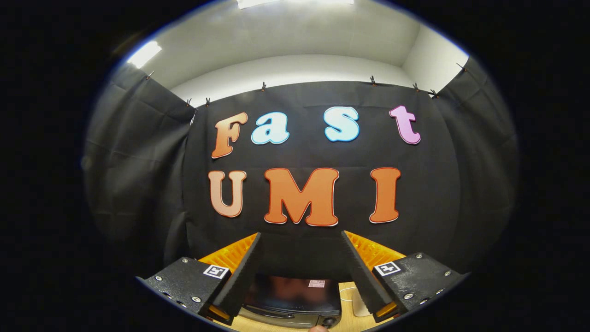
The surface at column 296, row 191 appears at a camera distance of 68.9 cm.
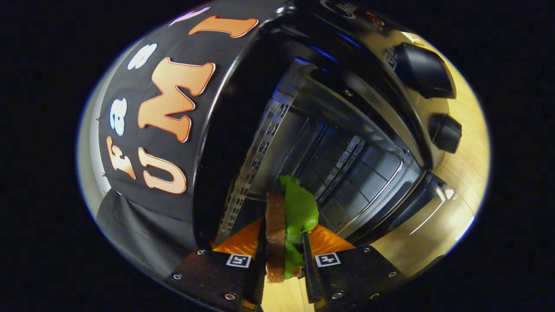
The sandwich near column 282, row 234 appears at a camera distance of 10.0 cm.
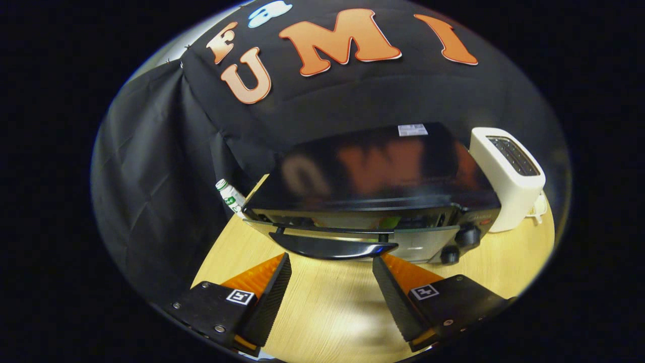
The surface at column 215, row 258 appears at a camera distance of 41.2 cm.
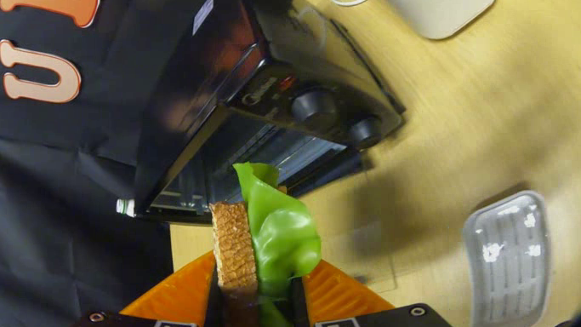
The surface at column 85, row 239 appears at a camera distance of 80.0 cm.
